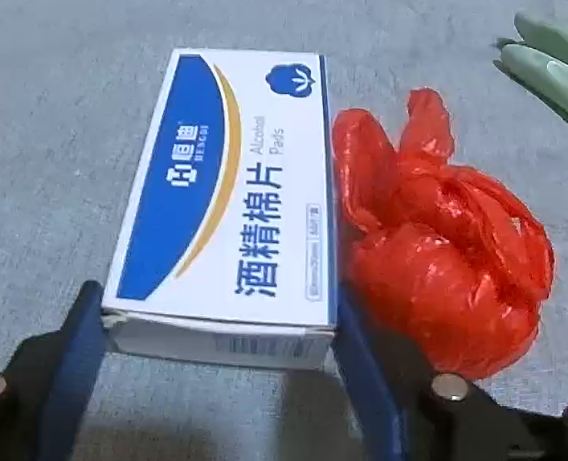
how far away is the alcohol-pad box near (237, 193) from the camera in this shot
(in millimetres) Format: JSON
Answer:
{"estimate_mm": 130}
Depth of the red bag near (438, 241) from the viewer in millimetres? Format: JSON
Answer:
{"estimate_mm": 121}
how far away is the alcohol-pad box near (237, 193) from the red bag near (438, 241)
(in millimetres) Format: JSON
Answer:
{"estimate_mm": 54}
